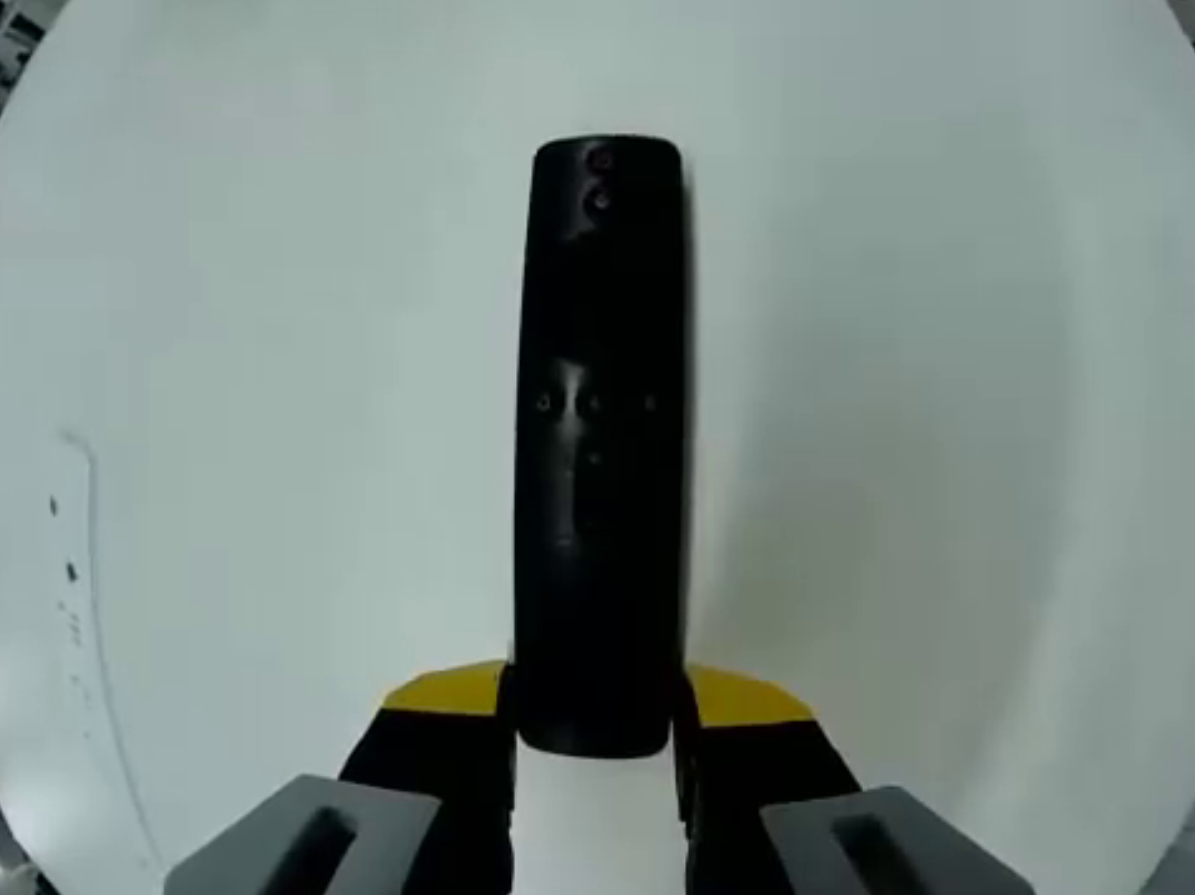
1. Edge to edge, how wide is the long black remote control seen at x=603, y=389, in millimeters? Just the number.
36
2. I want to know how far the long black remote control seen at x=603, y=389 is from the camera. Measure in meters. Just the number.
0.111
